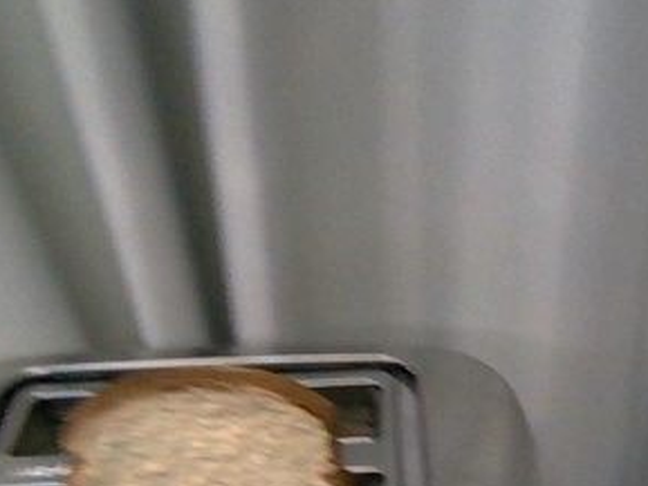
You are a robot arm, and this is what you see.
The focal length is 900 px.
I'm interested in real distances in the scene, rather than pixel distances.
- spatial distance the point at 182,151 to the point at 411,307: 0.144 m
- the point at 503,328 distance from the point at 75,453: 0.233 m
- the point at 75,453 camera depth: 0.304 m
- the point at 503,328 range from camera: 0.455 m
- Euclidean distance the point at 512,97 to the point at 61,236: 0.221 m
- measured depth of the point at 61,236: 0.447 m
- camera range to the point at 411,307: 0.484 m
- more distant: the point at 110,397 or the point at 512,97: the point at 512,97
